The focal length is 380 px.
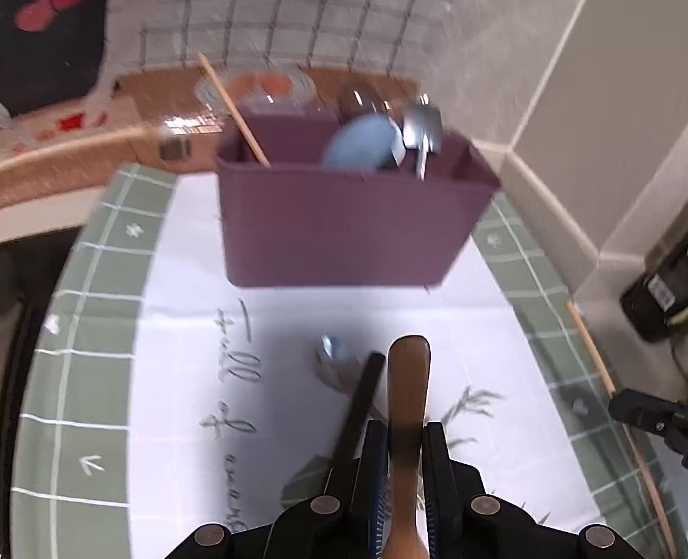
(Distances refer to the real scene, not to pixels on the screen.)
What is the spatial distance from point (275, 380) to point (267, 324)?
0.142 ft

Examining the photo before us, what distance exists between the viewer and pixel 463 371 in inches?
10.04

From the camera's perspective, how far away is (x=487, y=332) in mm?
284

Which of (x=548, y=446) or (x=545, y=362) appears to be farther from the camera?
(x=545, y=362)

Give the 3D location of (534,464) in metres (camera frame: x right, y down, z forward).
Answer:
(0.127, 0.124, 0.208)

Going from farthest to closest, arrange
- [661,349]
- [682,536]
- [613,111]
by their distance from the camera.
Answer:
1. [661,349]
2. [613,111]
3. [682,536]

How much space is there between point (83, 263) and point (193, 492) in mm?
195

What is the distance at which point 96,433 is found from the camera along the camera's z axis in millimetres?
176

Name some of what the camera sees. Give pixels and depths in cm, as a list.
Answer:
- purple bin [352, 225]: 24.5 cm
- wooden spoon [409, 397]: 10.4 cm

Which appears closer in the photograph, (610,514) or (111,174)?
(610,514)

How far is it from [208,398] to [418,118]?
0.251 metres

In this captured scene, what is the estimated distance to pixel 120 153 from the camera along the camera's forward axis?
0.326 metres

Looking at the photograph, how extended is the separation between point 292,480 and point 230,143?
203 mm

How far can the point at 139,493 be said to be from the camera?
6.39 inches

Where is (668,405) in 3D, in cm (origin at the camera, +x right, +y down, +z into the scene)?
(18.7, 6.7, 14.8)

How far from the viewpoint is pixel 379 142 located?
0.200 m

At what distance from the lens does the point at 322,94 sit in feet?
1.156

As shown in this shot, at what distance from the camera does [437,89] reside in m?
0.366
